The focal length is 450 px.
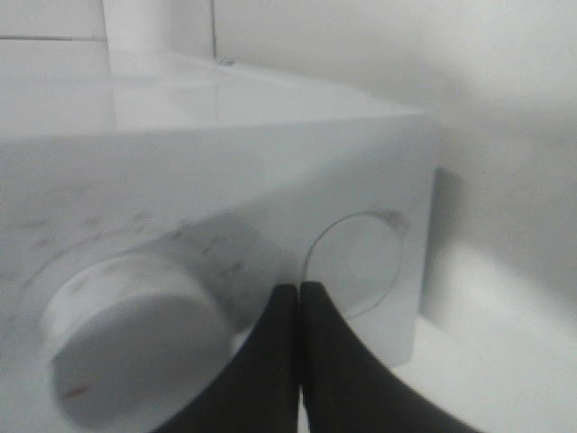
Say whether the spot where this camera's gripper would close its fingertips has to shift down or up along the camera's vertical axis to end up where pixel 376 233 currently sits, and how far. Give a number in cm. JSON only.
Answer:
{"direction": "up", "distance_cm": 2.2}

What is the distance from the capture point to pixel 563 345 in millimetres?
121

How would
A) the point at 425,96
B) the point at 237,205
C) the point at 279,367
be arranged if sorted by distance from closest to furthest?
the point at 279,367 < the point at 237,205 < the point at 425,96

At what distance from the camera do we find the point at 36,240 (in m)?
0.087

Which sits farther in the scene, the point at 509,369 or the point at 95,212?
the point at 509,369

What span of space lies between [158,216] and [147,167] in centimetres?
1.1

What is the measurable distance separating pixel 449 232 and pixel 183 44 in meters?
0.321

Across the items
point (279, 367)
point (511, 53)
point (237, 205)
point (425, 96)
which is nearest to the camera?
point (279, 367)

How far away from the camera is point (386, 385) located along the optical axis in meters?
0.074

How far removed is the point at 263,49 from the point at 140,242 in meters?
0.189

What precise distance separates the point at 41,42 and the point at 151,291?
823 mm

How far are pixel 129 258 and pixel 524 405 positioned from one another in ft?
0.392

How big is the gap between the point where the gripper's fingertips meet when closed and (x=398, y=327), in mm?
46

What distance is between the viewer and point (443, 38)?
14.5cm

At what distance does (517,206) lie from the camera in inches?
5.07

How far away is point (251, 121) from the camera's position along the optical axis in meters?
0.105

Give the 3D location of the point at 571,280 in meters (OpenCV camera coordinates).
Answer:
(0.073, 0.021, 0.118)

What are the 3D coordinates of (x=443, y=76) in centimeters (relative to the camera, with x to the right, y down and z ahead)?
(5.0, -4.0, 14.7)

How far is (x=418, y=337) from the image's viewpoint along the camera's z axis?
17.1cm

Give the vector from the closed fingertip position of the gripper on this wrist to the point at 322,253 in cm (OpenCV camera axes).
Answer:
(0.9, -1.7, 0.1)

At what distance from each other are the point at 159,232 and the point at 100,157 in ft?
0.066

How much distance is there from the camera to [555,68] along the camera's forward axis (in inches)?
4.50

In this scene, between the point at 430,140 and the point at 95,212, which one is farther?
the point at 430,140

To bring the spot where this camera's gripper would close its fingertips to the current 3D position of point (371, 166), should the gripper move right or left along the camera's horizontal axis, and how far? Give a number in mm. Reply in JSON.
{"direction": "right", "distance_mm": 22}

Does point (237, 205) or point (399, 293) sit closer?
point (237, 205)

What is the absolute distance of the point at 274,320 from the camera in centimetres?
9.5

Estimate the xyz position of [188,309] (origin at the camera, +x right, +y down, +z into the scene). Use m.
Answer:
(-0.020, 0.022, 0.091)
